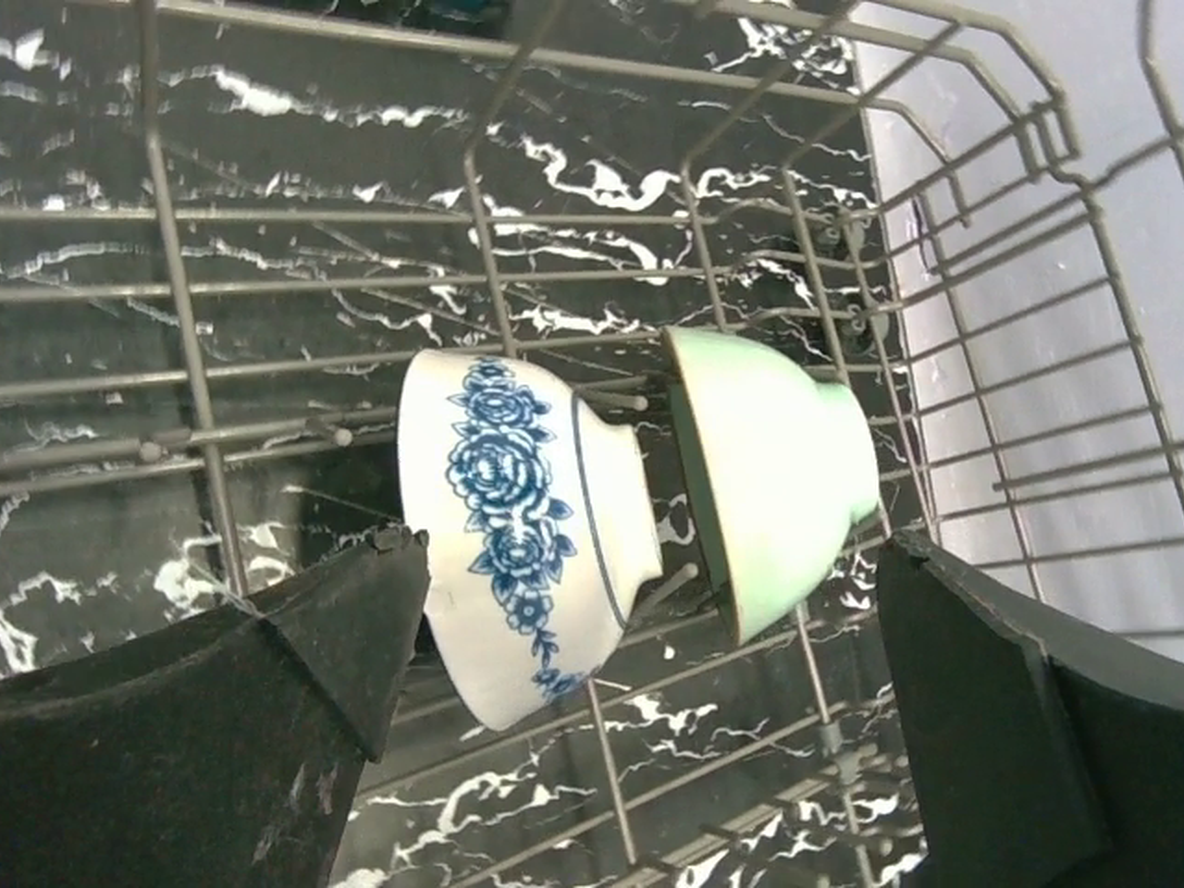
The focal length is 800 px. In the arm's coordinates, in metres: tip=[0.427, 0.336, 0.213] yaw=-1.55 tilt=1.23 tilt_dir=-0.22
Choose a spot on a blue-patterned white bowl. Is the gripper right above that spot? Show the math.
Blue-patterned white bowl: at (520, 472)
Spot straight below the gripper: (513, 584)
Gap right in the image ≈ 0.000 m
Gap up in the image ≈ 0.029 m
Image right, in the arm's axes = (cos(yaw), sin(yaw)) = (cos(-1.55), sin(-1.55)) = (0.021, -1.000)
Image up, in the arm's axes = (-sin(yaw), cos(yaw)) = (1.000, 0.021)
Move = gap right · image right + gap up · image up = 0.000 · (0.021, -1.000) + 0.029 · (1.000, 0.021) = (0.029, 0.001) m
Goal = tip + move = (0.427, 0.336) + (0.029, 0.001) = (0.456, 0.337) m
Length of the move = √(0.029² + 0.001²) = 0.029 m
Lined up (within 0.02 m)? 0.029 ≥ 0.02, so no
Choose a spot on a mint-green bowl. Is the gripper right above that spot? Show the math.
Mint-green bowl: at (770, 426)
Spot straight below the gripper: (513, 584)
Gap right in the image ≈ 0.085 m
Gap up in the image ≈ 0.056 m
Image right, in the arm's axes = (cos(yaw), sin(yaw)) = (cos(-1.55), sin(-1.55)) = (0.021, -1.000)
Image up, in the arm's axes = (-sin(yaw), cos(yaw)) = (1.000, 0.021)
Move = gap right · image right + gap up · image up = 0.085 · (0.021, -1.000) + 0.056 · (1.000, 0.021) = (0.058, -0.084) m
Goal = tip + move = (0.427, 0.336) + (0.058, -0.084) = (0.485, 0.252) m
Length of the move = √(0.058² + (-0.084)²) = 0.102 m
Lined up (within 0.02 m)? 0.102 ≥ 0.02, so no
